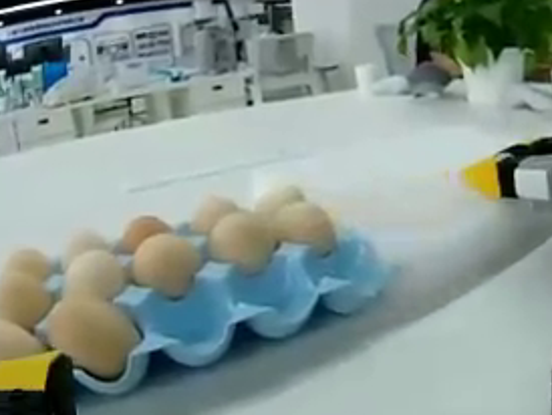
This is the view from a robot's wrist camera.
If the gripper ignored the item closer to the image's bottom edge, which of the tan egg located at (164, 266) or the potted plant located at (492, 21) would it pick?
a) the tan egg
b) the potted plant
=> b)
Suppose the potted plant leans over sideways onto the brown egg located at (240, 240). Which side of the potted plant should be propped, right or left, camera's view?
a) left
b) right
=> a)
If I tell someone standing where the camera is to look left of the brown egg located at (240, 240) to find the potted plant, is that correct advice?
a) no
b) yes
=> a)
If x were measured leftward from the right edge, which of the tan egg located at (164, 266) and the image centre would have the higher x, the object or the centre?
a) the centre
b) the object
=> b)
